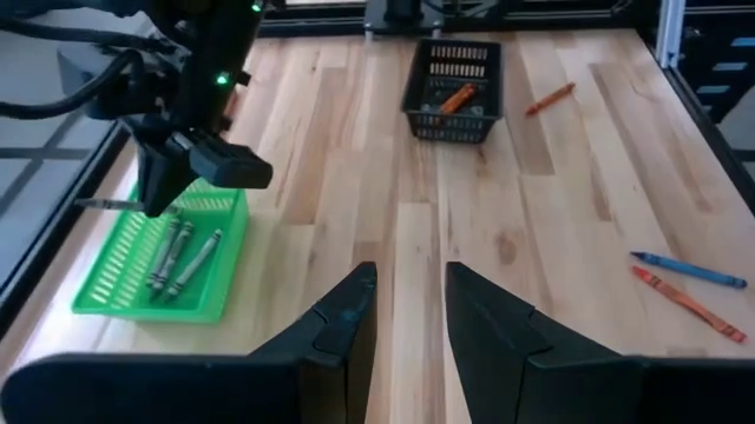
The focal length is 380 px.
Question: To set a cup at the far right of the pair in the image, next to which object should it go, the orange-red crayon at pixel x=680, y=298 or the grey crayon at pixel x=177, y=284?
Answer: the orange-red crayon

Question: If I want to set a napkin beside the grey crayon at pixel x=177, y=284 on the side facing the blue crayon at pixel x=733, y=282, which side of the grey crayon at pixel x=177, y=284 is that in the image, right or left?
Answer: right

